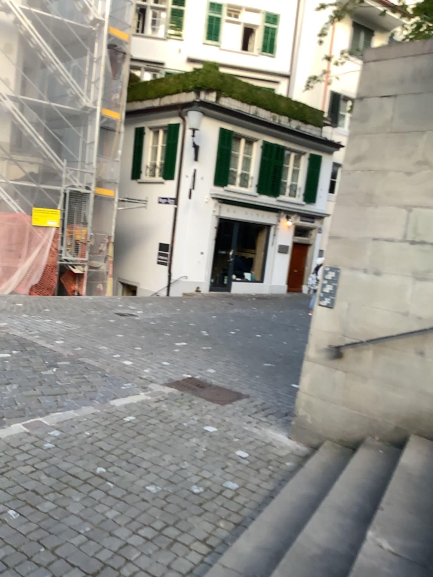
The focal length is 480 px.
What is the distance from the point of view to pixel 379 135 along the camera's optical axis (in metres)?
3.95

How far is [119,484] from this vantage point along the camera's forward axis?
324 centimetres

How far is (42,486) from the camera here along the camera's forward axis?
3123 mm

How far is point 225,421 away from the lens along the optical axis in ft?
15.4

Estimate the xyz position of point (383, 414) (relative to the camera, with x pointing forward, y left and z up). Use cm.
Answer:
(384, -135, -107)

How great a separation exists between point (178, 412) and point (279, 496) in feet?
5.90

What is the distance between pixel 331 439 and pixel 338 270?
4.83 feet

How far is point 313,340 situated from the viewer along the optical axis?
4254mm

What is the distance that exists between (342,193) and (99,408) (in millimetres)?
3083

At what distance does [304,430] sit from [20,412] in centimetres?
262

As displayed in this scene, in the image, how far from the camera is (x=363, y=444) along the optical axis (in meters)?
3.89

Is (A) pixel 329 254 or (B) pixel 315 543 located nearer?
(B) pixel 315 543

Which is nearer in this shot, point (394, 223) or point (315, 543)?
point (315, 543)

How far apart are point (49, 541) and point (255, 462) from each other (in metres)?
1.75

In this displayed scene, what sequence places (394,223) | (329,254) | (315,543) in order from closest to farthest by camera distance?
(315,543) < (394,223) < (329,254)

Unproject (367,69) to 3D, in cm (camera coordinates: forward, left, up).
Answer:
(400, -127, 178)

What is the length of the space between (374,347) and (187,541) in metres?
2.14

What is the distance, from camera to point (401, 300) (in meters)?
3.80

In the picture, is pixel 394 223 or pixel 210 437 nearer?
pixel 394 223

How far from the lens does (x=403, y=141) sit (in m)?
3.81

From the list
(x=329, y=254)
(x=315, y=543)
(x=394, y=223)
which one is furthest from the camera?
(x=329, y=254)

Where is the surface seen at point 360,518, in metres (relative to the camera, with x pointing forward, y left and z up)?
(2.64, -0.80, -1.31)

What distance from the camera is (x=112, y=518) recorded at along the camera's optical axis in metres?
2.83
